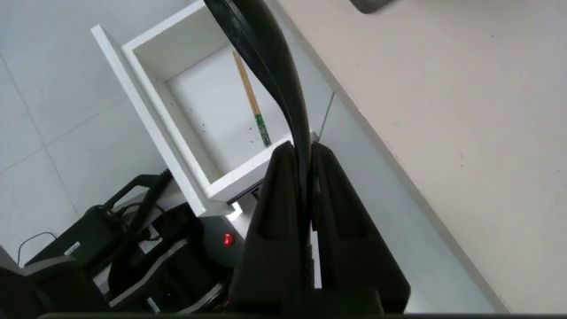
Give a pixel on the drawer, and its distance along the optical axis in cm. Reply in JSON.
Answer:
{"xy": [146, 105], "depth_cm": 46.5}

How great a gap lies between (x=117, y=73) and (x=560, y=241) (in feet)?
1.836

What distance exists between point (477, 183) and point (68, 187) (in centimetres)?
122.9

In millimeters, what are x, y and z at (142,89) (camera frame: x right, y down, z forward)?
(-238, -123, 492)

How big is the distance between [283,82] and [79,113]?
121.8 cm

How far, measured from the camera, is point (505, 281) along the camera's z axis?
163 millimetres

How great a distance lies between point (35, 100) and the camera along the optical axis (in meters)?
1.093

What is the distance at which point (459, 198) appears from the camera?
172mm

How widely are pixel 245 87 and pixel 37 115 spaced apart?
968mm

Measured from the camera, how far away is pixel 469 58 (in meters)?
0.185

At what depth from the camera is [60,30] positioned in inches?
43.79

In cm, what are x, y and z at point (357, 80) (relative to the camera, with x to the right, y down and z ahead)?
(5.0, -5.3, 18.7)

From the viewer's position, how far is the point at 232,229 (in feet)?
2.339

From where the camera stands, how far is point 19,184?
106.1 centimetres

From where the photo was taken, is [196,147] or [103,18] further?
[103,18]

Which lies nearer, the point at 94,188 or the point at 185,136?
the point at 185,136

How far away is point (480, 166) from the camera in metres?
0.174
